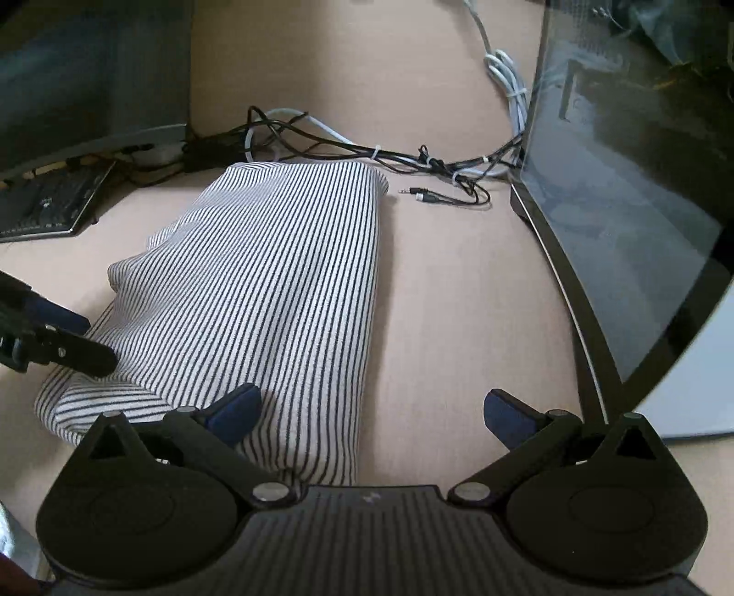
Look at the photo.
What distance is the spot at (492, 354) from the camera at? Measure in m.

roughly 0.213 meters

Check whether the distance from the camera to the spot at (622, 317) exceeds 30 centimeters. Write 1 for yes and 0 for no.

0

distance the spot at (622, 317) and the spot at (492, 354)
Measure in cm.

roughly 8.9 centimeters

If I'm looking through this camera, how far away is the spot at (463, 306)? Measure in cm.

roughly 24.7 centimeters

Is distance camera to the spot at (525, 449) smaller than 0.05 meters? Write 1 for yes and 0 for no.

0

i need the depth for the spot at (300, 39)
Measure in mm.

roughly 357 millimeters

